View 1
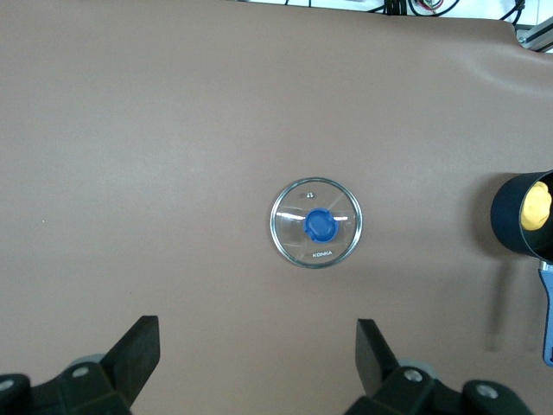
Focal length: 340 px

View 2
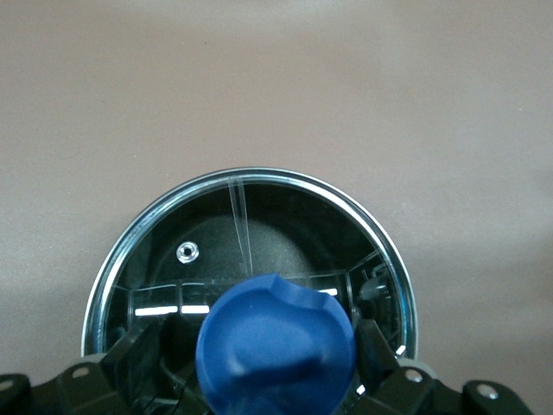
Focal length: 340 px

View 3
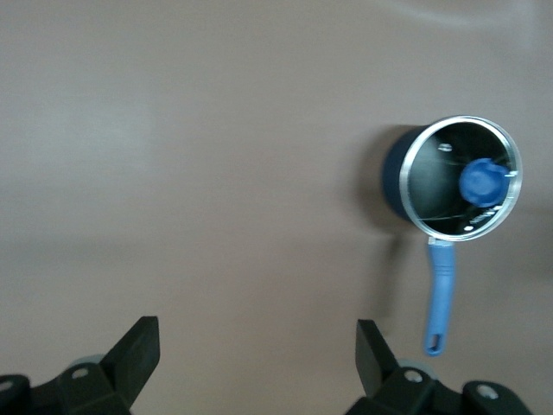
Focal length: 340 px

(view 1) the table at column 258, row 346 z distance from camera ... 0.640 m.
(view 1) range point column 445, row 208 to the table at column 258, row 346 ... 0.450 m.
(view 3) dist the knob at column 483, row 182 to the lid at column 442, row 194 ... 0.107 m.
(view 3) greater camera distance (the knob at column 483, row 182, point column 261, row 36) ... Point column 261, row 36.
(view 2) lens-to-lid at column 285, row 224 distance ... 0.243 m.
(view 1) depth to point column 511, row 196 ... 0.603 m.
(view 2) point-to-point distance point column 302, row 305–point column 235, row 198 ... 0.100 m.
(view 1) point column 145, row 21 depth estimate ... 0.607 m.
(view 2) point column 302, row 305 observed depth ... 0.130 m.
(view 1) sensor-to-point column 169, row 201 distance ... 0.621 m.
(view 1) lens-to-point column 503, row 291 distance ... 0.660 m.
